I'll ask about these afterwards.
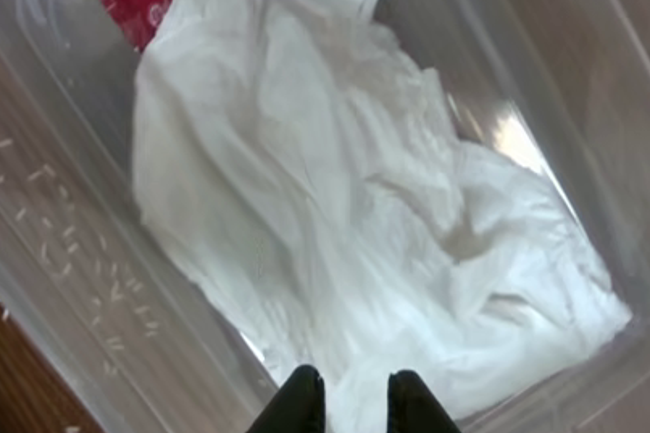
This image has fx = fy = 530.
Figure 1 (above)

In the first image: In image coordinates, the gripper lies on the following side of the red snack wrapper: right.
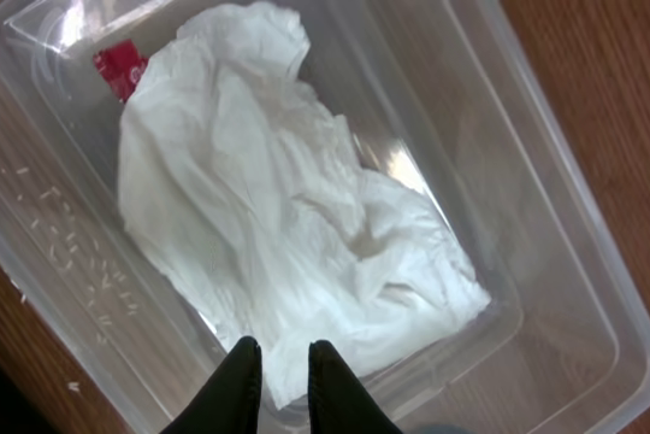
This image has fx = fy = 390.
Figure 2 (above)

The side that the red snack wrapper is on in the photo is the left.
